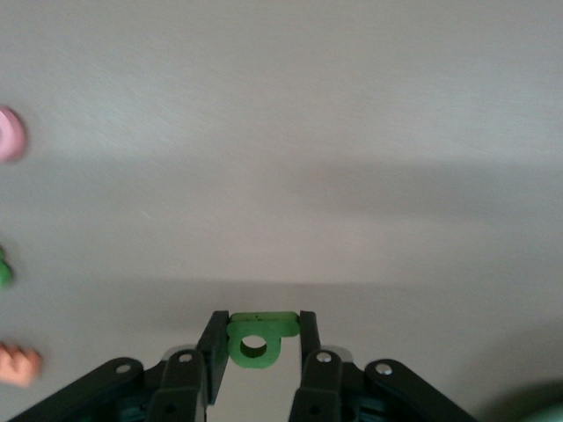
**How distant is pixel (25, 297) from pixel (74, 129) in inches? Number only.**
4.4

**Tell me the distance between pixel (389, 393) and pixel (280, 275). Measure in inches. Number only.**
4.5

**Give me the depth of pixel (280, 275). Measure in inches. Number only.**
8.2

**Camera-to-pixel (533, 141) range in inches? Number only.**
7.5

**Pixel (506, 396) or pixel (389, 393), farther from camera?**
pixel (506, 396)

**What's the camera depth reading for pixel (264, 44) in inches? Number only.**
7.3

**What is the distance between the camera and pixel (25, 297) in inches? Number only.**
8.4

